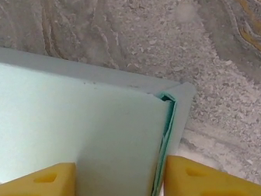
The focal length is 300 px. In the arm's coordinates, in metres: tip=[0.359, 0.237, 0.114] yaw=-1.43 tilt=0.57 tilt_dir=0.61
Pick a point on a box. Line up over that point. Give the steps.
Box: at (8, 114)
Going straight down, the gripper lands at: (120, 175)
Offset right in the picture ≈ -0.039 m
Offset up in the picture ≈ 0.018 m
Picture right, in the arm's axes = (cos(yaw), sin(yaw)) = (cos(-1.43), sin(-1.43)) = (0.140, -0.990)
Picture up, in the arm's axes = (-sin(yaw), cos(yaw)) = (0.990, 0.140)
Move = offset right · picture right + offset up · picture up = -0.039 · (0.140, -0.990) + 0.018 · (0.990, 0.140) = (0.012, 0.041) m
Goal = tip + move = (0.359, 0.237) + (0.012, 0.041) = (0.371, 0.278) m
Length of the move = √(0.012² + 0.041²) = 0.043 m
Lined up to begin with (within 0.02 m)? 0.043 ≥ 0.02, so no
